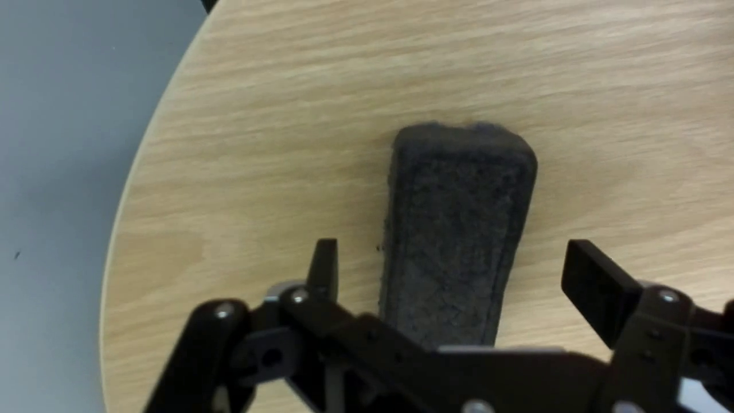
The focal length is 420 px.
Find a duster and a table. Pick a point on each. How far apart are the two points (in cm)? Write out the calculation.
Duster: at (453, 229), depth: about 15.7 cm
Table: at (200, 172), depth: about 16.9 cm
Offset in the image plane: about 10.1 cm
Depth offset = 16.9 - 15.7 = 1.2 cm
Total distance = sqrt(offset in the image plane^2 + depth offset^2) = sqrt(10.1^2 + 1.2^2) = 10.2 cm
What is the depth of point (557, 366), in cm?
9.1
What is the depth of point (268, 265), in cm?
18.9
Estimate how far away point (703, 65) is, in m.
0.152
